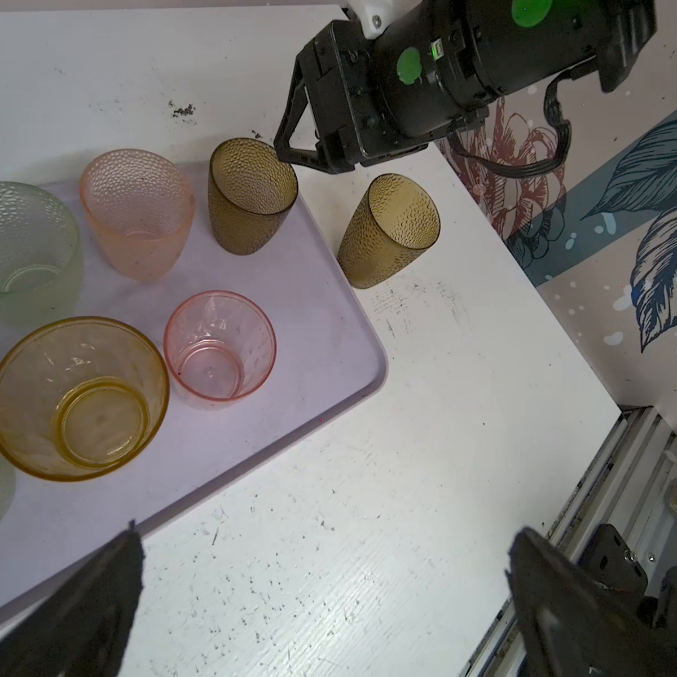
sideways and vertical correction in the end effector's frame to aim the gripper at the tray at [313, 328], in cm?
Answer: Left 0.7 centimetres, down 8.0 centimetres
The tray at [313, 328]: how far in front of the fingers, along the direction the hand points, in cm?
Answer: 27.6 centimetres
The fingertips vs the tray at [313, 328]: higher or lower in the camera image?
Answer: Lower
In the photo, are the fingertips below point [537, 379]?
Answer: Yes
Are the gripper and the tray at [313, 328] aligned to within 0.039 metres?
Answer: No
